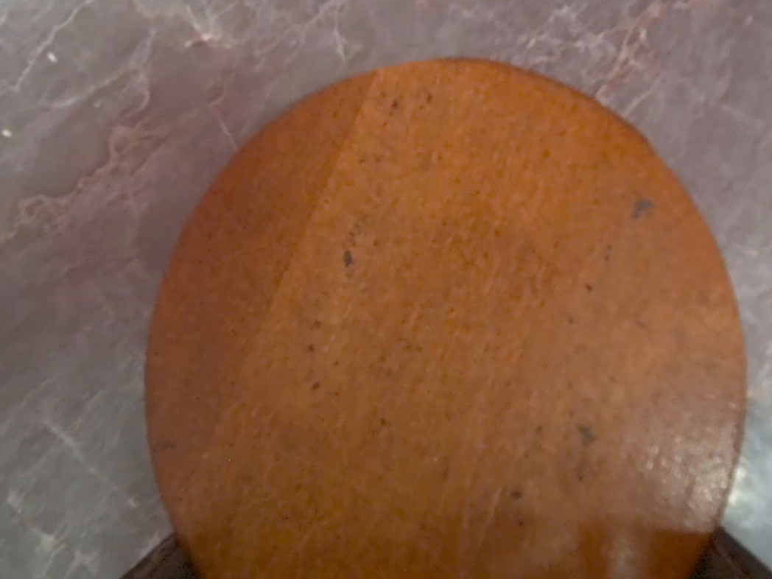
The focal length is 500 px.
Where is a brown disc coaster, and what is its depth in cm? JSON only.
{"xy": [443, 345], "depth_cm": 8.8}
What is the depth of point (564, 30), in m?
0.108
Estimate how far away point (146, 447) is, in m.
0.101
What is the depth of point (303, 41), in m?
0.108
